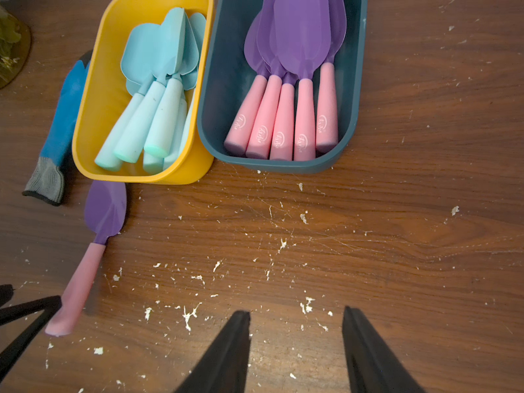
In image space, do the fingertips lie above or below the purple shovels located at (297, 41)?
below

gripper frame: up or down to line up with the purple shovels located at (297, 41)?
up

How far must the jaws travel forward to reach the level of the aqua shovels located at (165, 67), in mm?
273

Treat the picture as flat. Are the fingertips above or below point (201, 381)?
above

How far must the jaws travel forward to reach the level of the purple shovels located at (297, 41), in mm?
256

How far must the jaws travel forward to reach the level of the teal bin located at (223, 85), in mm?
231

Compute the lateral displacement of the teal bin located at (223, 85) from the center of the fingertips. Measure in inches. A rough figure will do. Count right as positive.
-3

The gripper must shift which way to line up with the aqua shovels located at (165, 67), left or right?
left

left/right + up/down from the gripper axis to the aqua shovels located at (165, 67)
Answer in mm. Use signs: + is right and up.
[-169, 102]

